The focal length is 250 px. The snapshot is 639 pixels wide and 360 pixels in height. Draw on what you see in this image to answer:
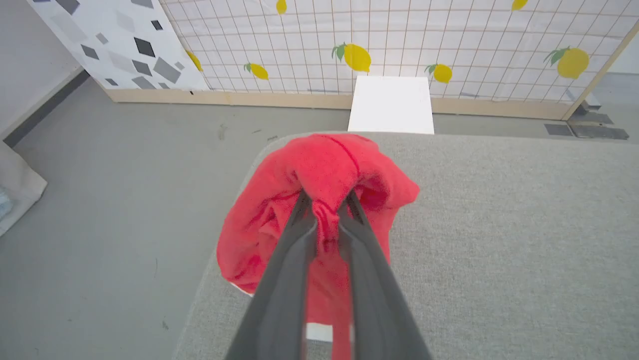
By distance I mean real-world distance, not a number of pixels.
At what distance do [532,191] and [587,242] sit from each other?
0.066 meters

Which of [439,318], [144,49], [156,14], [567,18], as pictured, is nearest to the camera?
[439,318]

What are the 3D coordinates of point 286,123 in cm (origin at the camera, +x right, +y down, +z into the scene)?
(-12.2, -17.4, 91.8)

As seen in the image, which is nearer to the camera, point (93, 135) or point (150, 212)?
point (150, 212)

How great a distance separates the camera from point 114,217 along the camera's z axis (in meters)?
0.773

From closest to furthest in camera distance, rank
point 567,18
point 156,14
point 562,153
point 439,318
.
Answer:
point 439,318 → point 562,153 → point 567,18 → point 156,14

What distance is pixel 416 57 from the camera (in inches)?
27.87

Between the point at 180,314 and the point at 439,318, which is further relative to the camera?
the point at 180,314

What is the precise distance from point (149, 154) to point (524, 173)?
1102mm

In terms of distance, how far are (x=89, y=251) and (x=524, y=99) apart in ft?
4.696

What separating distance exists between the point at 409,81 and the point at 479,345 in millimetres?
719

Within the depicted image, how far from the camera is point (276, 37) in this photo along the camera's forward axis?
0.733 metres

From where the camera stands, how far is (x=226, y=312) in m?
0.239

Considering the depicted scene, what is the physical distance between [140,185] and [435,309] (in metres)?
0.966

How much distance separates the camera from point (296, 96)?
90.5cm

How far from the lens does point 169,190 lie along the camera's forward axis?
0.807 meters

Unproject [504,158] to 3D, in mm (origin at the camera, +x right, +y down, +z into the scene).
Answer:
(228, -14, 292)

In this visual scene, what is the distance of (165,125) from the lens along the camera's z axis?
1005 mm

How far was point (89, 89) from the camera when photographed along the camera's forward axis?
1.295 metres

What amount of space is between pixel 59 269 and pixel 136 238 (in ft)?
0.821

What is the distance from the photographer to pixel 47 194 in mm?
873

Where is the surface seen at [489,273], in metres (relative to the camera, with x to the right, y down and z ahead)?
(0.154, 0.094, 0.213)

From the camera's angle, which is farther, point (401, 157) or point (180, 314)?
point (180, 314)
